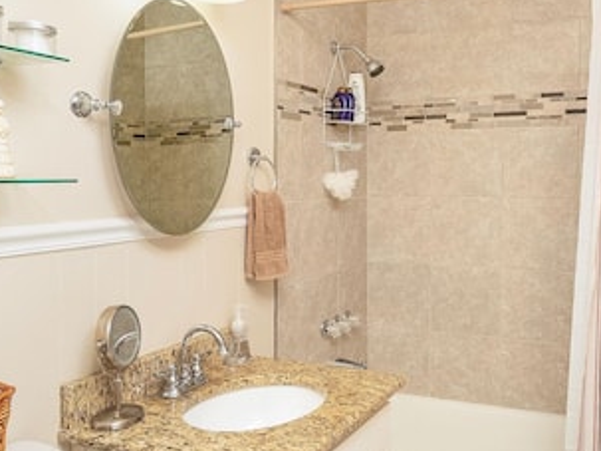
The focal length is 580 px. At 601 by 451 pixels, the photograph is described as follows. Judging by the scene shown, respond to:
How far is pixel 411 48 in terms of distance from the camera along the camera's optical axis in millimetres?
2695

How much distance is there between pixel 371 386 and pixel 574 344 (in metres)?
0.65

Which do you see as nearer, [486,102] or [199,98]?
[199,98]

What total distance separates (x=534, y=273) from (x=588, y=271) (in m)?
0.79

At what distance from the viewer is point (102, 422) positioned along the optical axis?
4.94ft

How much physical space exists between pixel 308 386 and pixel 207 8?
1.19m

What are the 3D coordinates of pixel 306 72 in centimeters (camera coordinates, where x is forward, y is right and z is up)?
(236, 4, 61)

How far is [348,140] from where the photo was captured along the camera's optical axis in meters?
2.64

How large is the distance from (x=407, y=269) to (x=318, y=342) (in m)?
0.59

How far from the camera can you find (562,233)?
234 cm

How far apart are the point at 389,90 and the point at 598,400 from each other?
1.72 meters

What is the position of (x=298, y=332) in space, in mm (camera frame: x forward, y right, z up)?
(2351, 8, -423)

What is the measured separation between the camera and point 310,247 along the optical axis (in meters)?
2.44

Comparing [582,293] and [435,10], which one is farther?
[435,10]

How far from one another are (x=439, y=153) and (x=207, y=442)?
1736 millimetres

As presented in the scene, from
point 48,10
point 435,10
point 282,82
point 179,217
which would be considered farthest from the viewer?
point 435,10

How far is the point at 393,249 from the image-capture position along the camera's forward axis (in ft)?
9.18

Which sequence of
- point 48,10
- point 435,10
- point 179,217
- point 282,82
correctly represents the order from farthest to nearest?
point 435,10
point 282,82
point 179,217
point 48,10

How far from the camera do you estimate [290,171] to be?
2277 mm

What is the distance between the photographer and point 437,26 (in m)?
2.62

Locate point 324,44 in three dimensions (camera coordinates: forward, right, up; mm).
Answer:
(2480, 114, 765)

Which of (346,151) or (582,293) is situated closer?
(582,293)

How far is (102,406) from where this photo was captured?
1.58 meters
